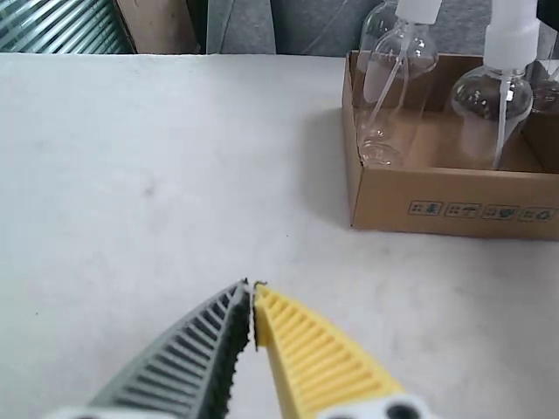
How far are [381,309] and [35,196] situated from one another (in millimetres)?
255

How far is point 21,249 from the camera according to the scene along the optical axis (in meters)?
0.257

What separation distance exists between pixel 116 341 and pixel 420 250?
187 millimetres

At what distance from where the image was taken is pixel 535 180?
21.7 cm

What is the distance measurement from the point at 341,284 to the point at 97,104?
29.4cm

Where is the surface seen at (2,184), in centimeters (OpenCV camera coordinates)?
(-21.1, -2.0, 30.0)

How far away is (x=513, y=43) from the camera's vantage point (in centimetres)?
17.8

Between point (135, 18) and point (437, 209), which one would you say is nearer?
point (437, 209)

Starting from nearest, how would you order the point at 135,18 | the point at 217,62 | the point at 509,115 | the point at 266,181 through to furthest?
the point at 509,115 → the point at 266,181 → the point at 217,62 → the point at 135,18

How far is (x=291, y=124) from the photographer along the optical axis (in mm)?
351

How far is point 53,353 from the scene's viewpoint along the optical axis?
0.208m

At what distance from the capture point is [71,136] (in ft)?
1.123

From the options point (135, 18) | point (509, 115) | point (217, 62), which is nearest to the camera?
point (509, 115)

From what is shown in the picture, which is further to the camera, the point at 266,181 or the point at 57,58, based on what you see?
the point at 57,58

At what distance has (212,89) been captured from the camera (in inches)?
15.56

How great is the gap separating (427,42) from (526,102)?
6.8cm

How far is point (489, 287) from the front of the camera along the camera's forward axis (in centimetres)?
23.3

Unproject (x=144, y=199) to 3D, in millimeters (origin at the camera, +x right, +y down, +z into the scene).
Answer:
(-99, -8, 287)

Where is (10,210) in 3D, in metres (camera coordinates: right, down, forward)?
(-0.191, 0.000, 0.281)

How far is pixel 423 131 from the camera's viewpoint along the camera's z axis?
13.29 inches

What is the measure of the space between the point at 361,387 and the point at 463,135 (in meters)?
0.171

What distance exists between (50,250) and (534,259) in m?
0.307

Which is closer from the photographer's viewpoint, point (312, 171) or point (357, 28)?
point (312, 171)
